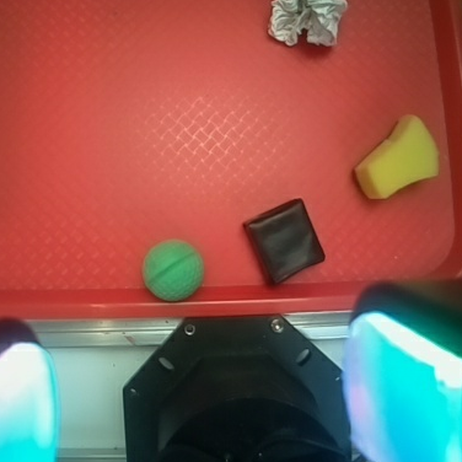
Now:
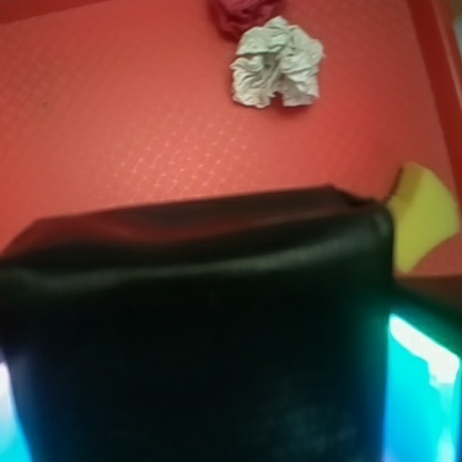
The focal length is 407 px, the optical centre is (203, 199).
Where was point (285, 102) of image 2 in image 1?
[309, 38]
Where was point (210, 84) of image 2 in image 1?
[251, 21]
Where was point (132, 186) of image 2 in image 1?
[171, 89]
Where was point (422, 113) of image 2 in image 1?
[426, 78]
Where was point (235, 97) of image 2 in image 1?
[270, 31]
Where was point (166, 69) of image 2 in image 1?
[217, 4]
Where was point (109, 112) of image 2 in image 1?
[165, 29]
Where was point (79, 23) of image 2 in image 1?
out of view
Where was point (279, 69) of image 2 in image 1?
[308, 10]
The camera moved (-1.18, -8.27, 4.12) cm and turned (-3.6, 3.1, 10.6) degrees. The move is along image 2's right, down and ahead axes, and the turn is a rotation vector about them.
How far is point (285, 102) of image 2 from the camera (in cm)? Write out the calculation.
Match in image 1: (309, 38)
Lens distortion: small
With the camera's turn undone = (309, 38) rotated by (3.6, -3.1, -10.6) degrees = (254, -6)
Parallax in y = -6 - 102 = -108 px
Pixels from centre = -6 - 199 = -205 px
Depth = (focal length * move down - pixels from centre * move ahead) / parallax = (407 * (-8.27) - (-205) * 4.12) / (-108) = (-3365.89 - (-844.6)) / (-108) = -2521.29 / (-108) = 23.3 cm
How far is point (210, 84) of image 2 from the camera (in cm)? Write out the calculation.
Match in image 1: (251, 21)
Lens distortion: small
With the camera's turn undone = (251, 21) rotated by (3.6, -3.1, -10.6) degrees = (193, -14)
Parallax in y = -14 - 84 = -98 px
Pixels from centre = -14 - 199 = -213 px
Depth = (focal length * move down - pixels from centre * move ahead) / parallax = (407 * (-8.27) - (-213) * 4.12) / (-98) = (-3365.89 - (-877.56)) / (-98) = -2488.33 / (-98) = 25.4 cm
